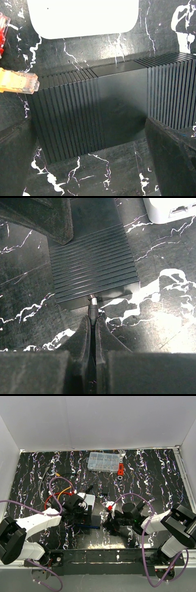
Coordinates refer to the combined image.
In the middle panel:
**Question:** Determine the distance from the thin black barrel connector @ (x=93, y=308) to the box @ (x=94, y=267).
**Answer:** Around 3.1 cm

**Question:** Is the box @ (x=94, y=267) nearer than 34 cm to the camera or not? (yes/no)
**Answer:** Yes

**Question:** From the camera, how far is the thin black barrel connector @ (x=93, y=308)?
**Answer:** Around 13.8 cm

